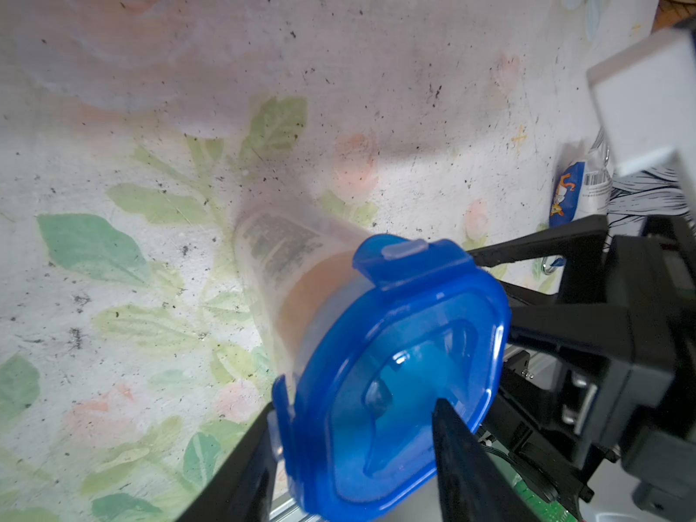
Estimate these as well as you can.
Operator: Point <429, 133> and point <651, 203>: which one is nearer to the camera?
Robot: Between point <651, 203> and point <429, 133>, the nearer to the camera turns out to be point <429, 133>.
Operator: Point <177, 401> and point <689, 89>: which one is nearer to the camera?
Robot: Between point <689, 89> and point <177, 401>, the nearer to the camera turns out to be point <689, 89>.
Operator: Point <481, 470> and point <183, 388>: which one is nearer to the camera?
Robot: Between point <183, 388> and point <481, 470>, the nearer to the camera turns out to be point <481, 470>.
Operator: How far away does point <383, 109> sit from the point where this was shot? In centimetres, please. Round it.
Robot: From the lens, point <383, 109> is about 21 cm away.
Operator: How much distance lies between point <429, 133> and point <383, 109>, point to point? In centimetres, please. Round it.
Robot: The distance separating point <429, 133> and point <383, 109> is roughly 5 cm.
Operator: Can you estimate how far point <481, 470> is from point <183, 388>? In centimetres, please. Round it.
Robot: The vector from point <183, 388> to point <481, 470> has a length of 21 cm.
